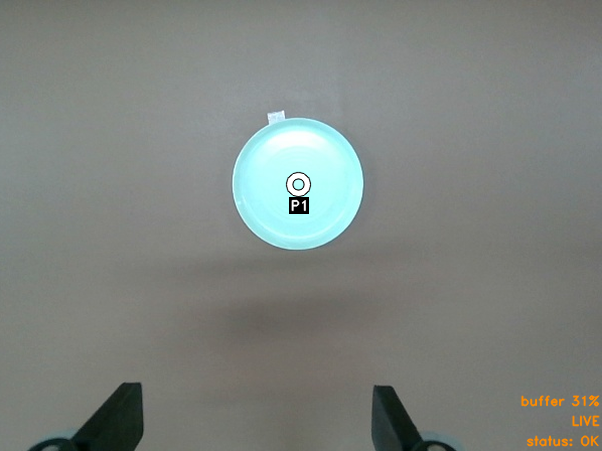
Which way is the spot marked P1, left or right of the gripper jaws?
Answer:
Right
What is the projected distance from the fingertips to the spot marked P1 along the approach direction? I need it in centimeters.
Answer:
41.4 cm
